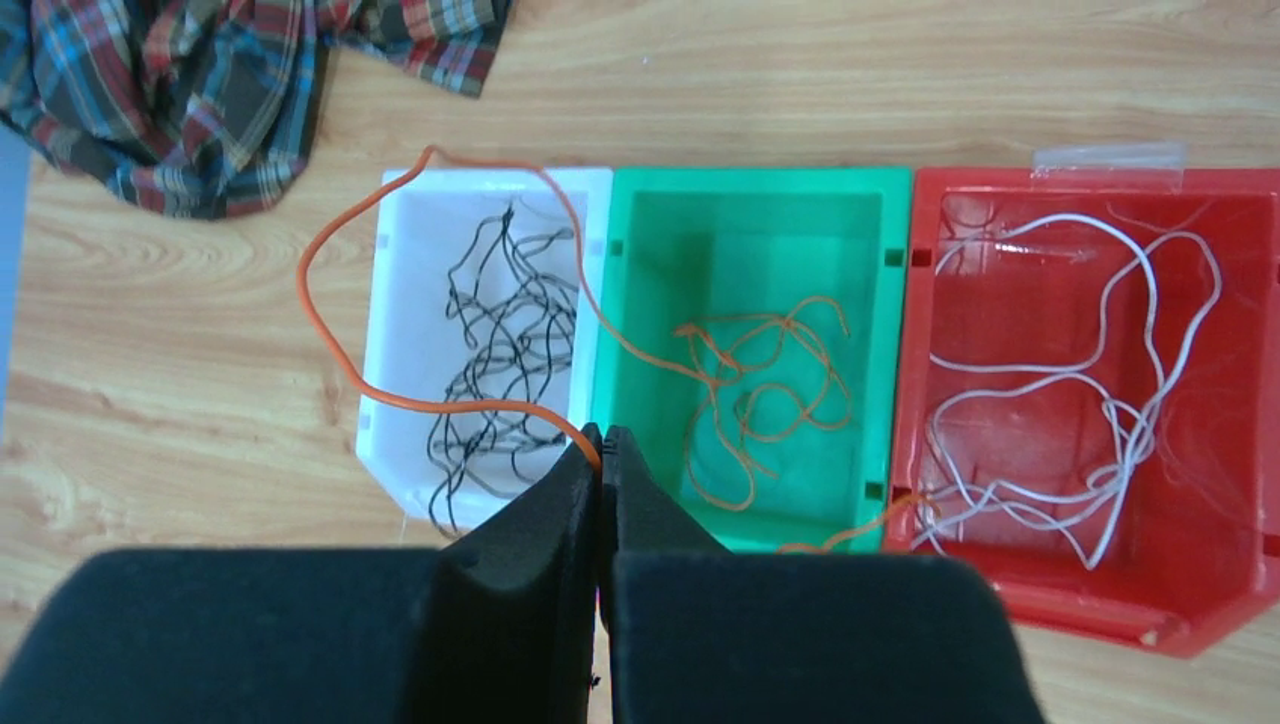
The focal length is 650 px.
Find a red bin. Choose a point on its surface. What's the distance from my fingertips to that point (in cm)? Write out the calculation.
Where the fingertips would meet: pixel (607, 443), depth ≈ 14.9 cm
Red bin: pixel (1001, 305), depth ≈ 30.0 cm
Forward = object depth - fingertip depth = 30.0 - 14.9 = 15.1 cm
Right of the fingertips ≈ 17.7 cm
Down from the fingertips ≈ -4.4 cm
Straight-line distance = √(forward² + right² + down²) = √(15.1² + 17.7² + (-4.4)²) = 23.7 cm
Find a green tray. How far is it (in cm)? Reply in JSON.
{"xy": [735, 240], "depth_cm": 33.8}
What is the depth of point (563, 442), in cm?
36.4
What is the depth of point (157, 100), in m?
0.443
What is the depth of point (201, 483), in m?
0.450
